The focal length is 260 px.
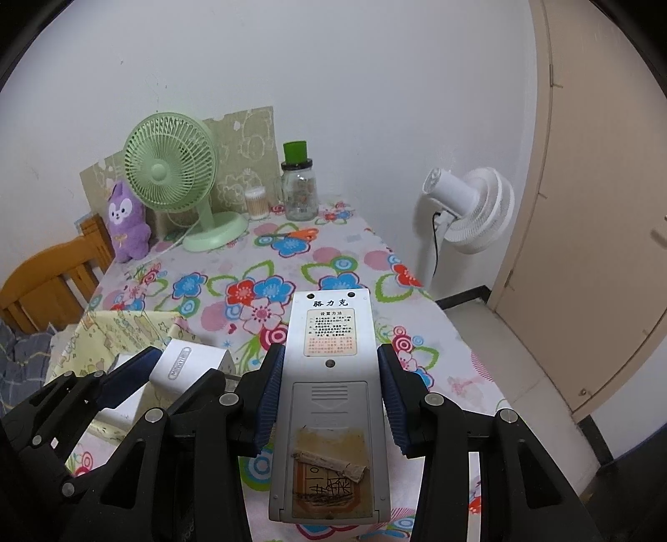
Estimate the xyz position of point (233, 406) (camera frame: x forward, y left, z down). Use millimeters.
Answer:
(73, 32, 39)

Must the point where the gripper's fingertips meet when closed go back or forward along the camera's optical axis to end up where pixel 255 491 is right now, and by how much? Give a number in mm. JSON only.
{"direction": "forward", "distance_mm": 55}

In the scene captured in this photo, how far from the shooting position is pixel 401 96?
573 millimetres

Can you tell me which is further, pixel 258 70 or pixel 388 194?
pixel 388 194

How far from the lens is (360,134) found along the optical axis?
0.633m

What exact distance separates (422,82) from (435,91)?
56 mm

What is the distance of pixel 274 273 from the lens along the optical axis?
1.468 feet

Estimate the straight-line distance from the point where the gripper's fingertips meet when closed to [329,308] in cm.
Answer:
2.6

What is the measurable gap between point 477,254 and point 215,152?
3.858 ft

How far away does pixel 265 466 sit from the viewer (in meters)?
0.207

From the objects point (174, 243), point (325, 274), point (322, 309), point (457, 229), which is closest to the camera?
point (322, 309)

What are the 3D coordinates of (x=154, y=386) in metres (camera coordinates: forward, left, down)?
(0.126, 0.112, 0.064)

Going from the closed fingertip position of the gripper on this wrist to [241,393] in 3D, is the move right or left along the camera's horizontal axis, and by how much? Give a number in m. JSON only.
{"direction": "left", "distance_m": 0.033}

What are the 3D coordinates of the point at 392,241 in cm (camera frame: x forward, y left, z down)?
(90.2, -22.2, -16.0)

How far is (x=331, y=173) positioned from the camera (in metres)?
0.688

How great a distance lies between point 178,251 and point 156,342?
353 mm

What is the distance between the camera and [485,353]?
3.535 ft

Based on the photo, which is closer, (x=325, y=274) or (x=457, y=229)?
(x=325, y=274)

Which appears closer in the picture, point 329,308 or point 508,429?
point 508,429

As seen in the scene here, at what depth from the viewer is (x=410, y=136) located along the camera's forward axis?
666 millimetres

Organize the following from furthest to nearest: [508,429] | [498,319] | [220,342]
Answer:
[498,319], [220,342], [508,429]

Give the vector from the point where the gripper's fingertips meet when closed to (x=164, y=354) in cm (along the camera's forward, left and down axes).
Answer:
(0.9, 11.0, 0.8)

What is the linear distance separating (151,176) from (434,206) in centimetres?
87.0

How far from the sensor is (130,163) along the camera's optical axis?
13.54 inches

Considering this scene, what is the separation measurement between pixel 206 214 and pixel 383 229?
57.0cm

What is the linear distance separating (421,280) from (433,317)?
774mm

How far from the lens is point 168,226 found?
0.618m
